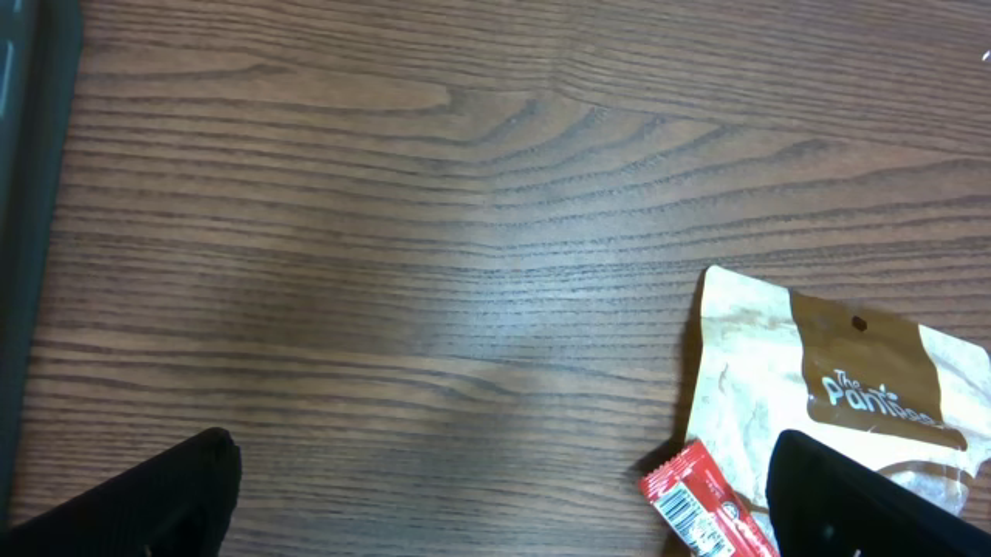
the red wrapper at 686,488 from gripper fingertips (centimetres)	15.2
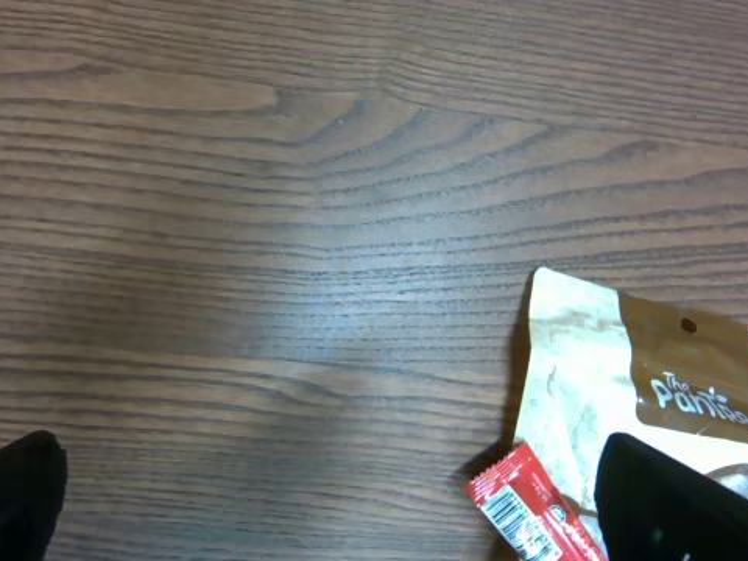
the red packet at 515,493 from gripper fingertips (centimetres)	15.2
